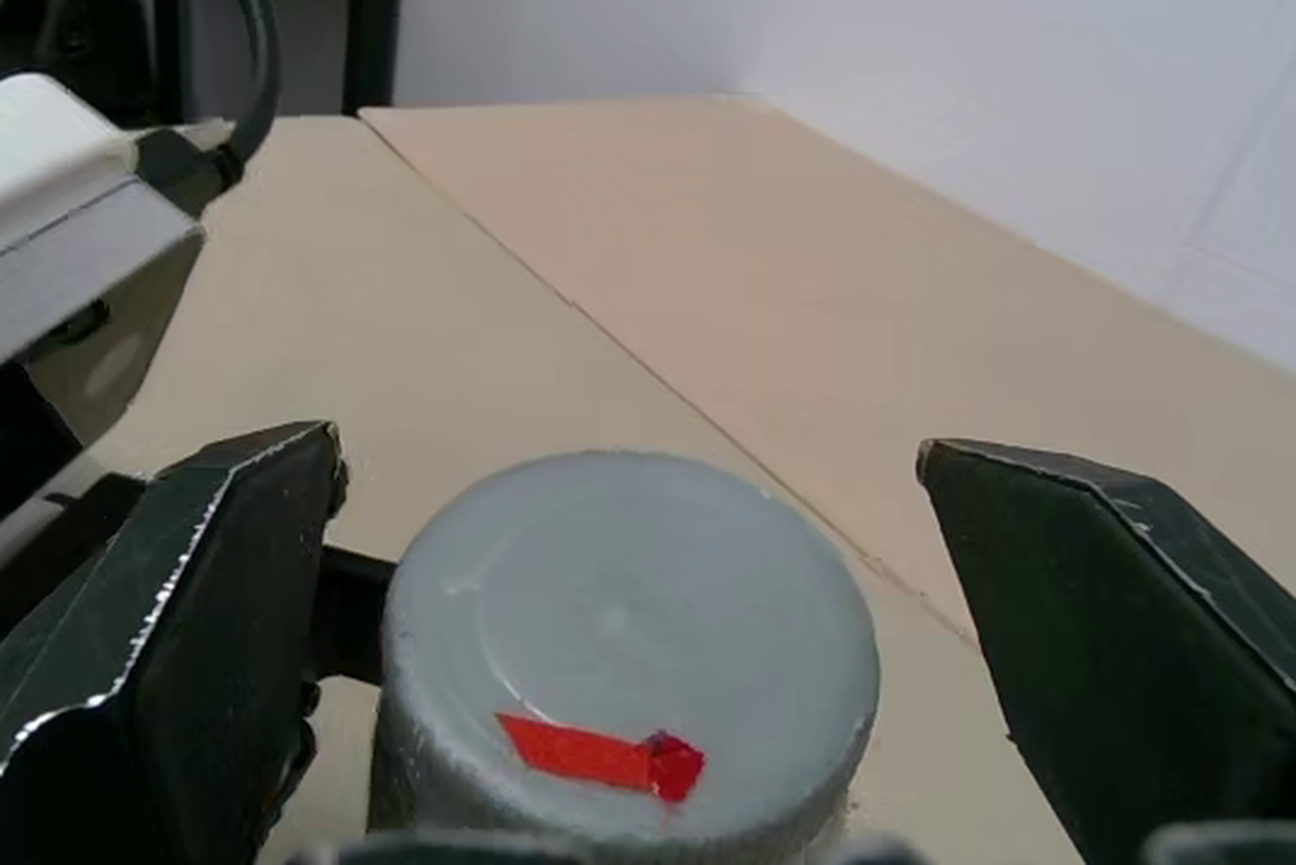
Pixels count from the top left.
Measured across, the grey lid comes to 4.5 centimetres.
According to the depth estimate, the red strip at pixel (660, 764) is 7.5 centimetres from the camera.
